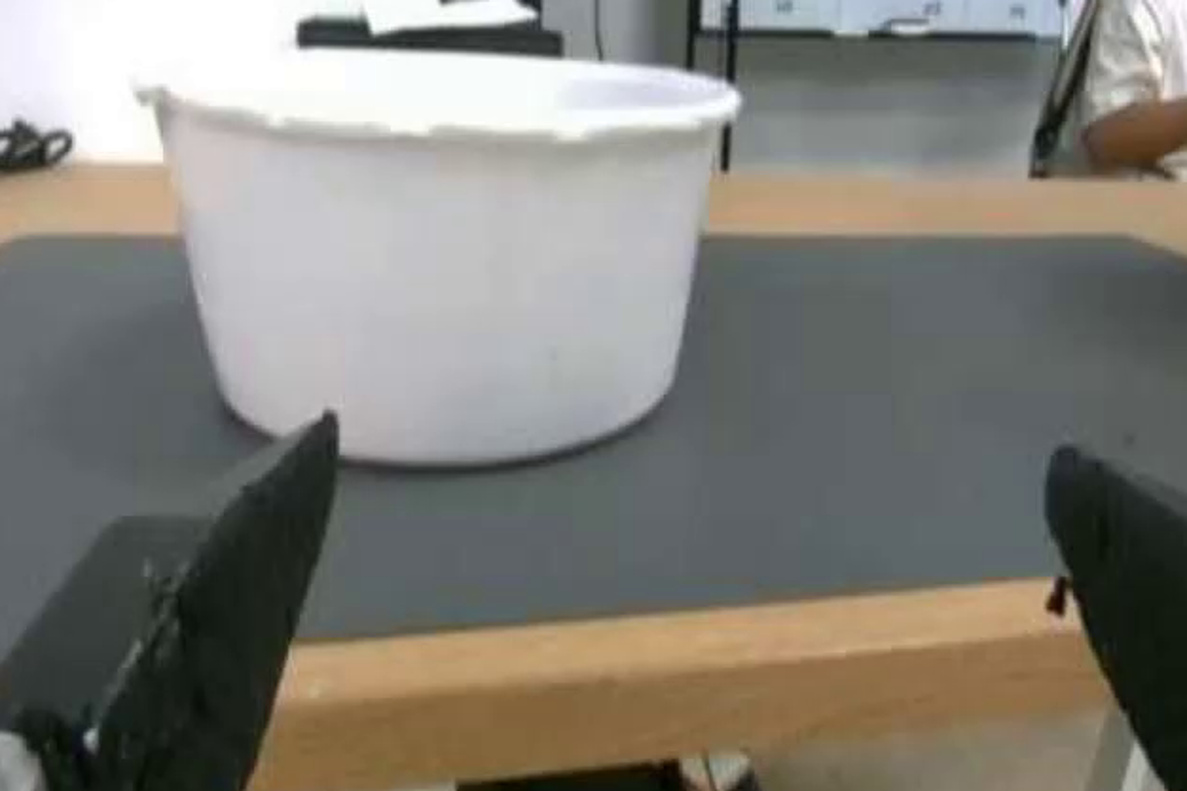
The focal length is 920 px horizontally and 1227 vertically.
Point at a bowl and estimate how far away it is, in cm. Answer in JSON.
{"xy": [438, 255], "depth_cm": 29.8}
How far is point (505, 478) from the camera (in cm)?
33.1
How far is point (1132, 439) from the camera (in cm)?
38.8
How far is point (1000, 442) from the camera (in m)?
0.381
